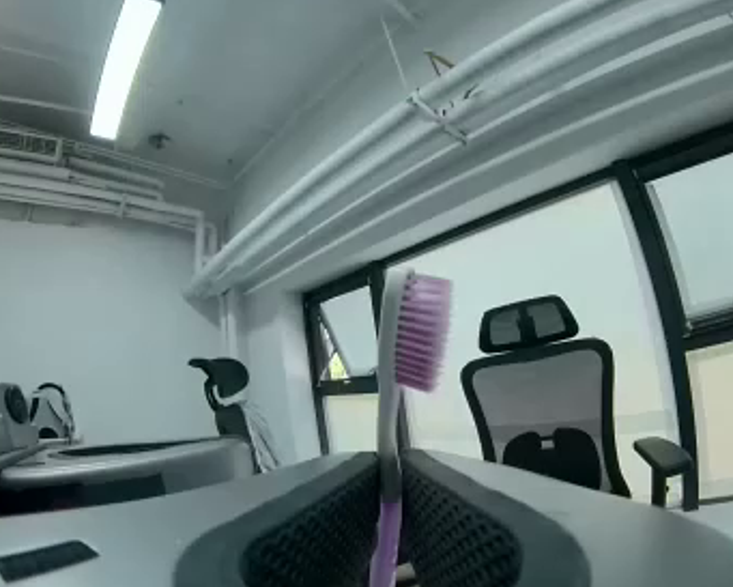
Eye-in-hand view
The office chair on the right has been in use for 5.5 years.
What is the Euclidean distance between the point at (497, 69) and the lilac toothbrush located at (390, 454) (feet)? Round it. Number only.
4

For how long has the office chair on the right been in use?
5.5 years

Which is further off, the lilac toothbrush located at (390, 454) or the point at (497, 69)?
point at (497, 69)

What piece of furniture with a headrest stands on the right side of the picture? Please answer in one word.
Chair

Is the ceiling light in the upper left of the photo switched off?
No, the ceiling light is switched on.

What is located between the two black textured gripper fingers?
A toothbrush

